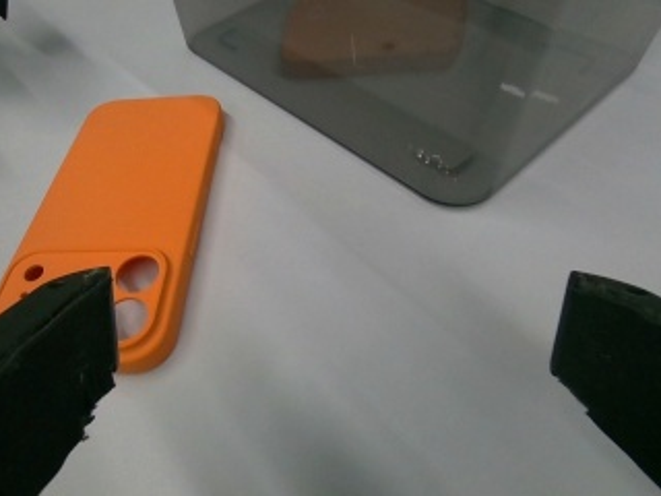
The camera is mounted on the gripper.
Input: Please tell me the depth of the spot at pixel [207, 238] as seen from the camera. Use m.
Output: 0.194 m.
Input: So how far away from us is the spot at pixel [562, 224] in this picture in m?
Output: 0.193 m.
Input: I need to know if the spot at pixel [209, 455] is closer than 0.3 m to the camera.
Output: Yes.
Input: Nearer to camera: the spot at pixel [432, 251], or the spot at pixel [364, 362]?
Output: The spot at pixel [364, 362].
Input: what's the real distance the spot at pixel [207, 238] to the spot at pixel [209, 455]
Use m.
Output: 0.090 m.
